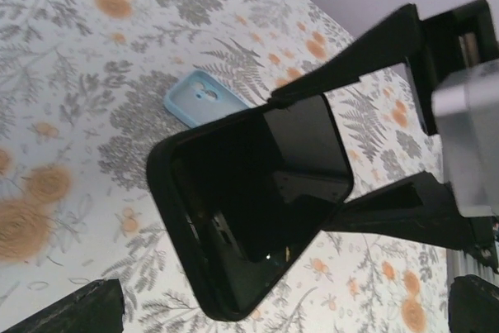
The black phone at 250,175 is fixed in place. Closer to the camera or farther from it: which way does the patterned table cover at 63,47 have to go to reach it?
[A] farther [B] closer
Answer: [B] closer
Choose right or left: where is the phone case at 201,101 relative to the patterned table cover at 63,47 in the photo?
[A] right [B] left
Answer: [A] right
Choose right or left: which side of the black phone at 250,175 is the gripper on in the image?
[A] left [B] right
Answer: [B] right
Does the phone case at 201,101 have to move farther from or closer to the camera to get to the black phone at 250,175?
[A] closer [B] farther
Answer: [A] closer
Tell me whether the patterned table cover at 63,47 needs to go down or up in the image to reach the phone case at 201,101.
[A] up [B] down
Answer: [B] down
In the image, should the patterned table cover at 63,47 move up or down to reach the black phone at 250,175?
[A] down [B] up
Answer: [A] down
